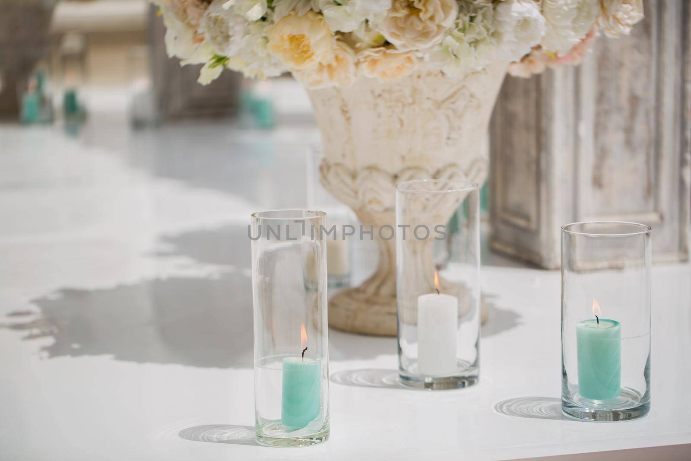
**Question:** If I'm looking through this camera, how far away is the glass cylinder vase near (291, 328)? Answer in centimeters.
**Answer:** 141.5 centimeters

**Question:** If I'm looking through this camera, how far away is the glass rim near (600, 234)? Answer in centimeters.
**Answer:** 143.7 centimeters

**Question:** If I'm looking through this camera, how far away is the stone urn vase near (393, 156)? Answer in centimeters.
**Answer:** 177.4 centimeters

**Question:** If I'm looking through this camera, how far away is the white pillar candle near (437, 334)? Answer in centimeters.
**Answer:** 157.0 centimeters

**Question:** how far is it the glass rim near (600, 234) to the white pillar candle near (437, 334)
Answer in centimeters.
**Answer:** 24.2 centimeters

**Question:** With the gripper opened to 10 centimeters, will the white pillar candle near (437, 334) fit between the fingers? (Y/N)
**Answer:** Y

